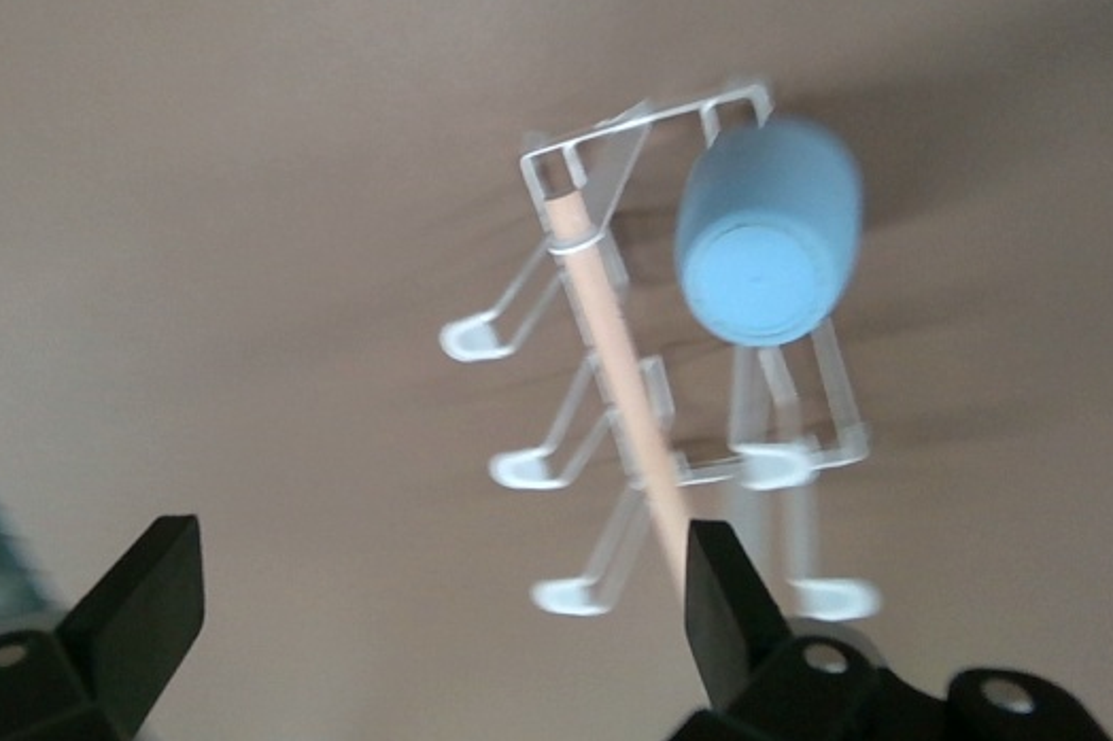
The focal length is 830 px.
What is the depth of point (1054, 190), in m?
0.399
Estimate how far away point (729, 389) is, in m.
0.494
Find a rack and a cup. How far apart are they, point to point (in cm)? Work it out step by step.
Rack: at (621, 366), depth ~ 30.2 cm
Cup: at (772, 230), depth ~ 28.1 cm
Difference across the image ~ 6.9 cm
Depth difference = 30.2 - 28.1 = 2.1 cm
Distance = sqrt(difference across the image**2 + depth difference**2) = sqrt(6.9**2 + 2.1**2) = 7.2 cm
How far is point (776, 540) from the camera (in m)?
0.526
